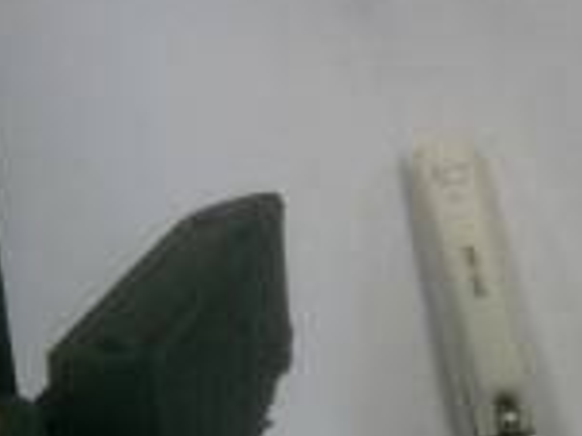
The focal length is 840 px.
**Question:** the depth at pixel (x=117, y=59)?
Options: 10.4 cm | 20.7 cm
**Answer:** 20.7 cm

**Question:** Pixel (x=82, y=368) or pixel (x=391, y=256): which one is farther away from the camera?
Options: pixel (x=391, y=256) | pixel (x=82, y=368)
**Answer:** pixel (x=391, y=256)

**Question:** Work out how far pixel (x=341, y=160) is from the camera's viewpoint.
Options: 11.4 cm | 18.8 cm
**Answer:** 18.8 cm

**Question:** Is pixel (x=333, y=353) less than 9.3 cm away from where the picture was taken?
Options: No | Yes
**Answer:** No

**Question:** Depth to pixel (x=225, y=179), please.
Options: 31.3 cm | 18.9 cm
**Answer:** 18.9 cm

